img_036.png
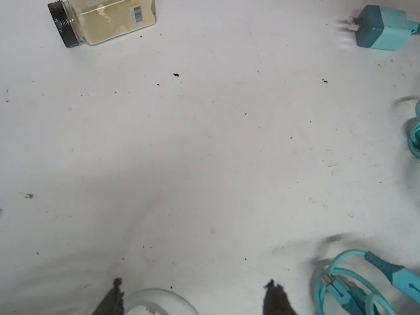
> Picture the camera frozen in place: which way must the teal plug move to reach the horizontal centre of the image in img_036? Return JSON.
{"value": "left"}
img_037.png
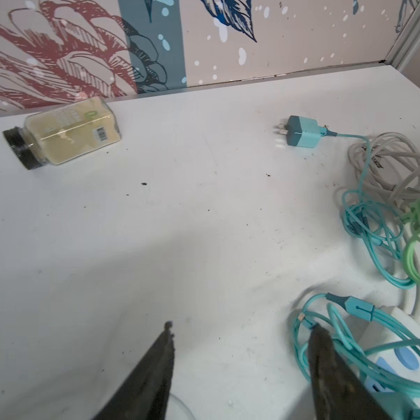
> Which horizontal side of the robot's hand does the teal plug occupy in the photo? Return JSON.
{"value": "right"}
